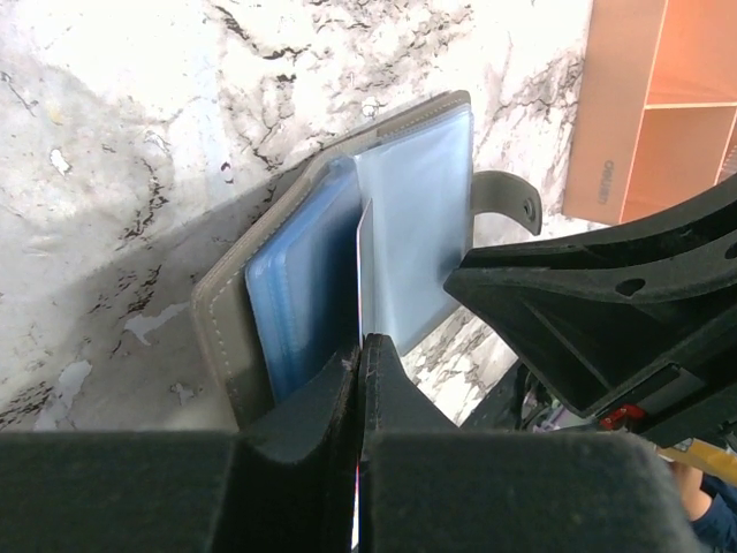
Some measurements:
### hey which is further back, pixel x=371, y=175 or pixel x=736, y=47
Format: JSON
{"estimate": "pixel x=736, y=47"}

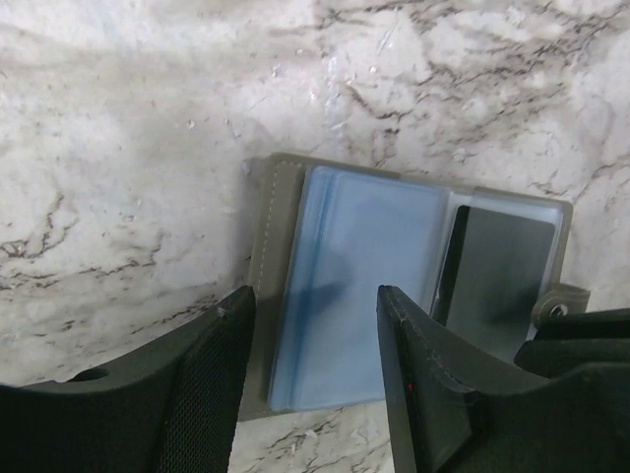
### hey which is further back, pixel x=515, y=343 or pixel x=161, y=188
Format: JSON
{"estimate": "pixel x=515, y=343"}

